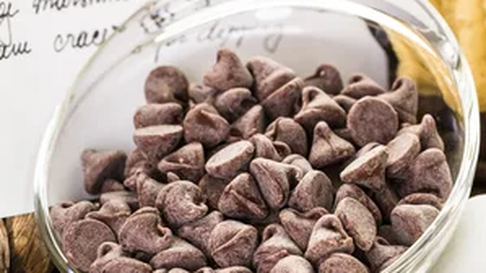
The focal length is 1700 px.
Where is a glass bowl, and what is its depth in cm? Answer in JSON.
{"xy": [290, 33], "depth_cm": 38.3}
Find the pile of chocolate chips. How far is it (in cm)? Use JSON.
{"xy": [256, 192], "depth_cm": 32.5}
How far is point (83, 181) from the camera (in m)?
0.360
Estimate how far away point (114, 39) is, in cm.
37.4
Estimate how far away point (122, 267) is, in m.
0.320
